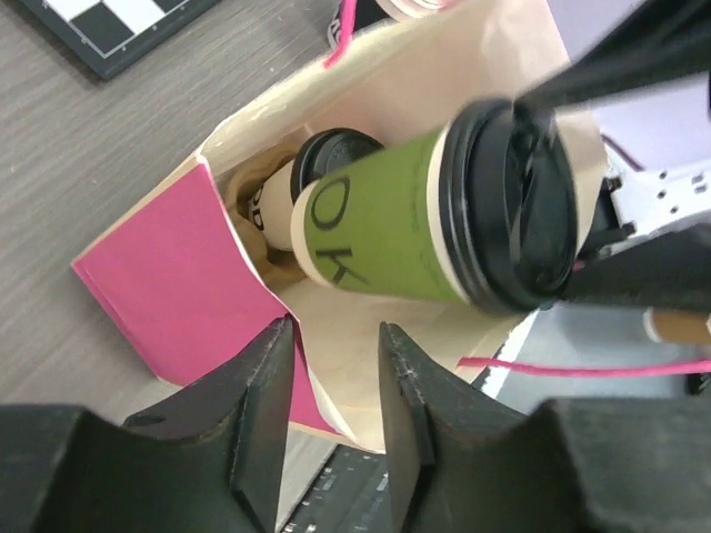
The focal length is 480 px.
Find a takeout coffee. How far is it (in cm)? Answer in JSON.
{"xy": [438, 222], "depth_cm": 16.8}
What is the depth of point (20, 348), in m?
0.332
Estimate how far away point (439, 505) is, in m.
0.068
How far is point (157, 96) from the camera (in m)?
0.416
